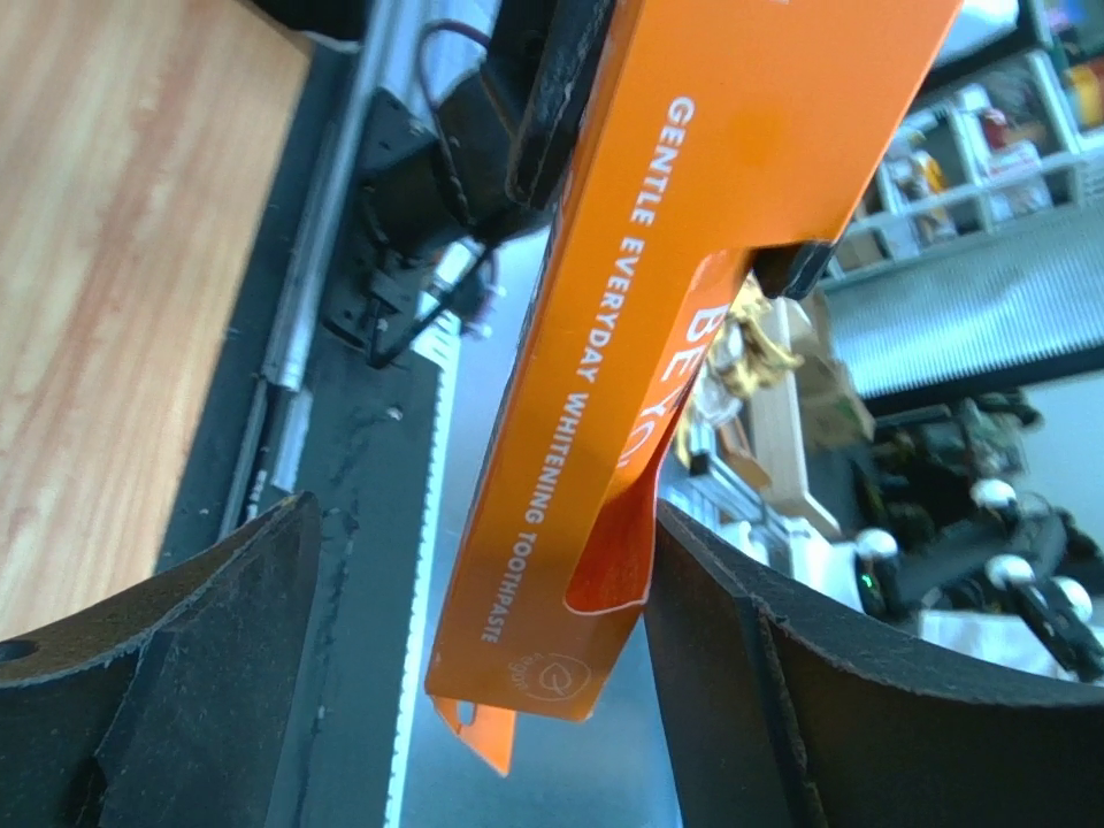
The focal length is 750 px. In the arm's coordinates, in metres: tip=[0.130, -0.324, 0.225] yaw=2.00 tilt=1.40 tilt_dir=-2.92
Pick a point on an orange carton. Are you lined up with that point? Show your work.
Orange carton: pixel (753, 90)
Spot straight below the gripper: (37, 622)
Offset right in the picture ~ -0.047 m (as if seen from straight overhead; perspective puts the point's pixel right of the landing spot)
Offset up in the picture ~ 0.020 m
Picture right, in the arm's axes = (cos(yaw), sin(yaw)) = (cos(2.00), sin(2.00)) = (-0.416, 0.909)
Picture up, in the arm's axes = (-sin(yaw), cos(yaw)) = (-0.909, -0.416)
Move = offset right * picture right + offset up * picture up = -0.047 * (-0.416, 0.909) + 0.020 * (-0.909, -0.416) = (0.001, -0.051) m
Goal = tip + move = (0.130, -0.324) + (0.001, -0.051) = (0.131, -0.375) m
Length of the move = sqrt(0.001**2 + (-0.051)**2) = 0.051 m
Lined up (within 0.02 m)? 0.051 >= 0.02, so no
